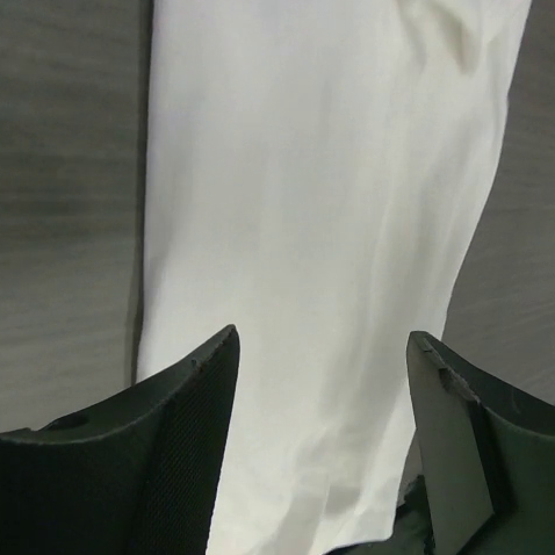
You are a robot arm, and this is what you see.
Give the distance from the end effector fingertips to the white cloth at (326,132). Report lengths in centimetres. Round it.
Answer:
13
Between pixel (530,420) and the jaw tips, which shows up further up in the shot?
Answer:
the jaw tips
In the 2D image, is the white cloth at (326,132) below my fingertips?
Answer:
no
